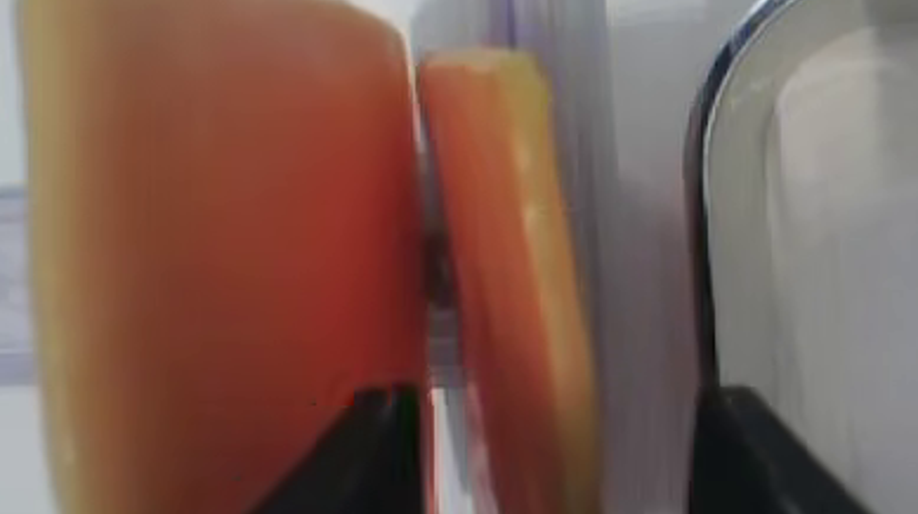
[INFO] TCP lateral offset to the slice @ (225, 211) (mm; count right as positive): -33
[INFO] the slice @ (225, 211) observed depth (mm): 114
